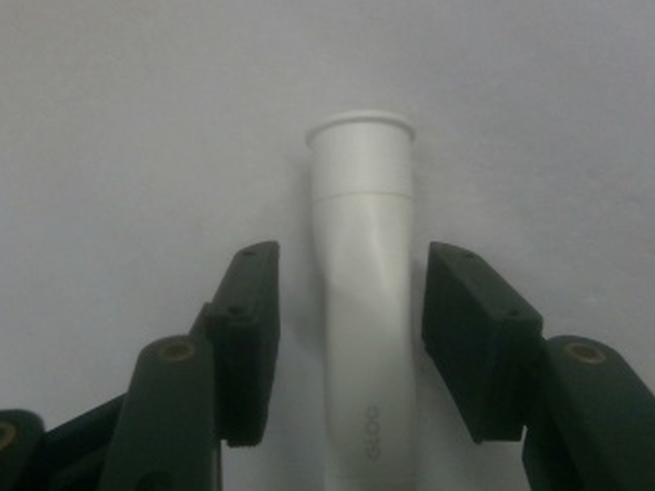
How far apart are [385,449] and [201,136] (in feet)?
0.32

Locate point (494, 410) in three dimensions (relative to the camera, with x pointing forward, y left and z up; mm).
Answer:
(71, -26, -26)

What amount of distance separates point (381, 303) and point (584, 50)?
3.72 inches

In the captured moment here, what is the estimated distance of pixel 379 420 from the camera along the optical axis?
90 mm

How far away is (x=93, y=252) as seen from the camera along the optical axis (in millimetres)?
125

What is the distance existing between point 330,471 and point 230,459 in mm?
33

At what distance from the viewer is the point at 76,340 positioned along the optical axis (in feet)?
0.40

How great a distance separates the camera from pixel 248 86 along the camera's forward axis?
0.427 ft

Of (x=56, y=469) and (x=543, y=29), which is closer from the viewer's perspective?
(x=56, y=469)

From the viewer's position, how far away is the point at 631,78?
12.2cm

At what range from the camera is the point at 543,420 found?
0.07 metres

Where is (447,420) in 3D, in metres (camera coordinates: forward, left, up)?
(0.112, -0.030, -0.044)

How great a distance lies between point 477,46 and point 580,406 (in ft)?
0.34

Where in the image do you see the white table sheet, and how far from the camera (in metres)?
(64, 154), 0.131 metres

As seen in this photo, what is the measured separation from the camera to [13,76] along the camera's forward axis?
0.14m

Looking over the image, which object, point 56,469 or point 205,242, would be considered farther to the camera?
point 205,242

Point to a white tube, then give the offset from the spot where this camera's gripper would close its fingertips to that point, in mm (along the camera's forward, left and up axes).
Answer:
(363, 297), offset (-19, -3, -4)

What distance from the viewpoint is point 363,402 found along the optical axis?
3.59 inches
